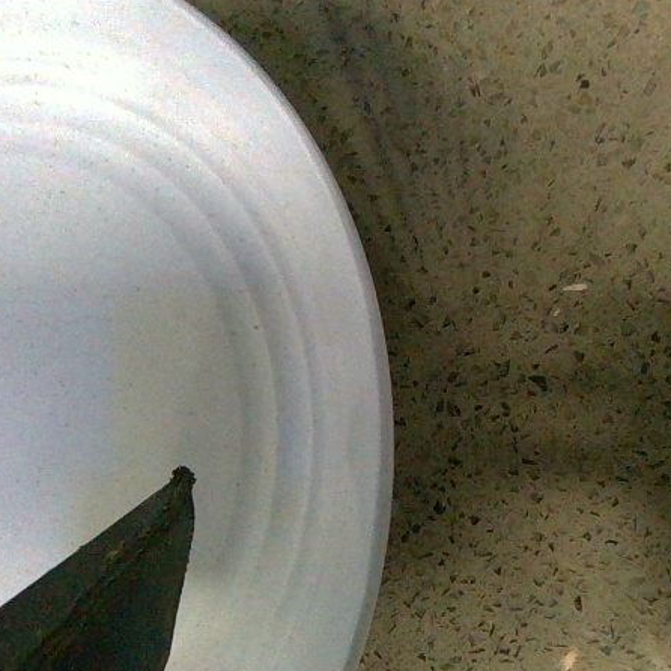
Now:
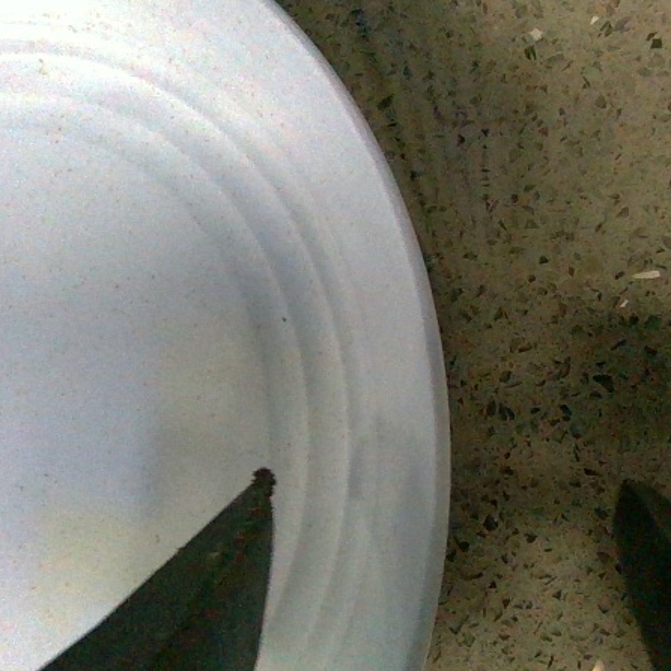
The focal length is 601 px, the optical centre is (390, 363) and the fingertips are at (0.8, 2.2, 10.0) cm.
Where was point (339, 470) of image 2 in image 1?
[303, 460]
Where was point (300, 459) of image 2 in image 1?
[270, 451]
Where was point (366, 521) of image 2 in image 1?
[326, 504]
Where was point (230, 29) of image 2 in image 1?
[206, 71]
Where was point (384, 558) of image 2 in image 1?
[340, 537]
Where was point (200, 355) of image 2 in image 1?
[181, 359]
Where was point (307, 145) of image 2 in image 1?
[276, 173]
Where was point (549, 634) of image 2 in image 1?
[491, 605]
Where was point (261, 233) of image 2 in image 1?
[235, 251]
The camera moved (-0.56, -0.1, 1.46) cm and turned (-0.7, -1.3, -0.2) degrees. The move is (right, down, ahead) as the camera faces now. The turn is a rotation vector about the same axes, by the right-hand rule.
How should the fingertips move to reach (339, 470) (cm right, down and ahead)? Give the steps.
Match in image 1: (303, 460)
Lens distortion: small
Without the rotation = (303, 460) rotated by (0.7, 1.3, 0.2) degrees = (317, 452)
Disparity in x = 317 - 339 = -22 px
Pixels from centre = 317 - 390 = -73 px
Depth = (focal length × move right - pixels from centre × move ahead) / disparity = (601 × (-0.56) - (-73) × 1.46) / (-22) = (-336.56 - (-106.58)) / (-22) = -229.98 / (-22) = 10.5 cm
Right of the camera = (x - centre x) × depth / focal length = (339 - 390) × 10.5 / 601 = -0.9 cm
Down from the camera = (y - centre y) × depth / focal length = (470 - 363) × 10.5 / 601 = 1.9 cm
From the fingertips = (right, down, depth) - fingertips = (-0.9, 1.9, 10.5) - (0.8, 2.2, 10.0) = (-1.7, -0.3, 0.5) cm
If I closed now, would that point be between the fingertips? maybe
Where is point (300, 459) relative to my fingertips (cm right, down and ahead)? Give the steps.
Match in image 1: (270, 451)
Lens distortion: small
Without the rotation = (270, 451) rotated by (0.7, 1.3, 0.2) degrees = (284, 443)
Disparity in x = 284 - 300 = -16 px
Pixels from centre = 284 - 390 = -106 px
Depth = (focal length × move right - pixels from centre × move ahead) / disparity = (601 × (-0.56) - (-106) × 1.46) / (-16) = (-336.56 - (-154.76)) / (-16) = -181.8 / (-16) = 11.4 cm
Right of the camera = (x - centre x) × depth / focal length = (300 - 390) × 11.4 / 601 = -1.7 cm
Down from the camera = (y - centre y) × depth / focal length = (459 - 363) × 11.4 / 601 = 1.8 cm
From the fingertips = (right, down, depth) - fingertips = (-1.7, 1.8, 11.4) - (0.8, 2.2, 10.0) = (-2.5, -0.4, 1.4) cm
If I closed now, would that point be between the fingertips? maybe
